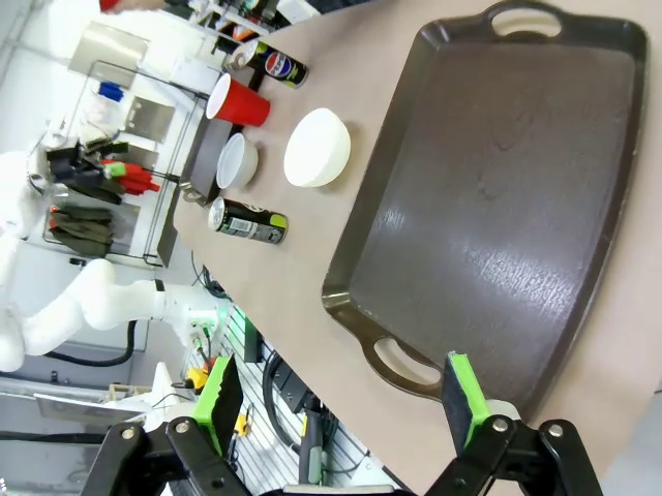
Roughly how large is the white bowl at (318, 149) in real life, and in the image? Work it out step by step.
Real span ≈ 10.5 cm
Opposite edges: (300, 186), (335, 115)
Span in pixels = √((335 − 300)² + (186 − 115)²) = 79 px
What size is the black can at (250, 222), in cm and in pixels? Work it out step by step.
Real span ≈ 12.2 cm
Opposite edges: (209, 212), (285, 231)
Span in pixels = √((285 − 209)² + (231 − 212)²) = 78 px
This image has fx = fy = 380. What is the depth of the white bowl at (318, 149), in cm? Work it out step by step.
Distance = focal length × real span ÷ span in pixels = 380 × 10.5 ÷ 79 = 50.5 cm
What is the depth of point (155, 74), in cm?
356.6
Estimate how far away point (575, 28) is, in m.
0.261
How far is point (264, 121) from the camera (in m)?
0.734
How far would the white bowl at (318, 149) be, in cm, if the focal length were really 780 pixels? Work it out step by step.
Distance = focal length × real span ÷ span in pixels = 780 × 10.5 ÷ 79 = 103.7 cm
